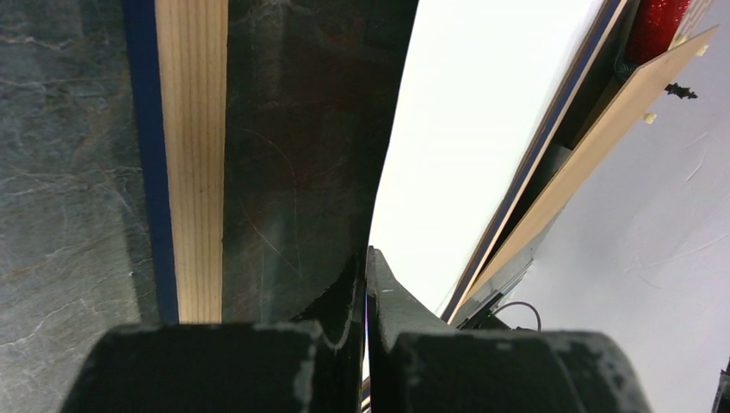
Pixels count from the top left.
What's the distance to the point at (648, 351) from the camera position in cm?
88.3 cm or so.
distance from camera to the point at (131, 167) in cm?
About 10.3 cm.
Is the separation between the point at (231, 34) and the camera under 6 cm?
Nope.
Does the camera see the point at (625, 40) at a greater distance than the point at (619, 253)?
Nope.
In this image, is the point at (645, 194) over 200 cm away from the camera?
Nope.
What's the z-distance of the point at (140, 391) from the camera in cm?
Approximately 3.0 cm.
